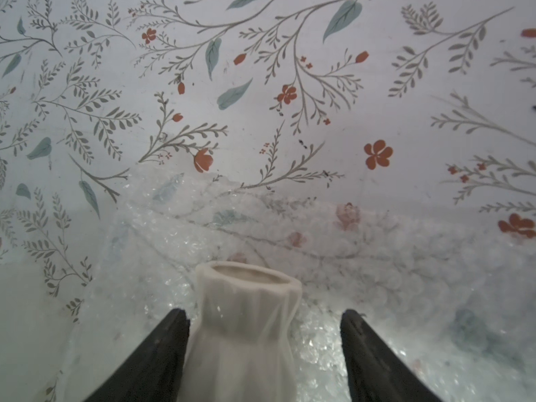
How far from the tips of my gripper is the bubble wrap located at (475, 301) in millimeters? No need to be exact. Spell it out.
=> one hundred eight millimetres
